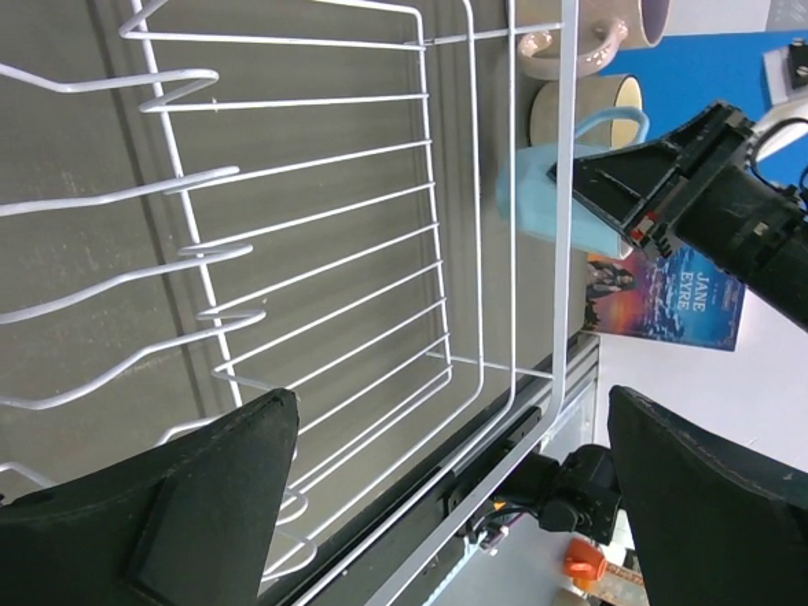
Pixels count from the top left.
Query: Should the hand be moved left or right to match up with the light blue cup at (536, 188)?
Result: Right, I think.
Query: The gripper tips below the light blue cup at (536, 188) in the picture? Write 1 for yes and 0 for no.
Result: 1.
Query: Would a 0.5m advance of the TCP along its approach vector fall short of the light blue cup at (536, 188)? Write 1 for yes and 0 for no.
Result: 0
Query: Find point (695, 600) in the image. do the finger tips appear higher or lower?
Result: The finger tips are higher in the image.
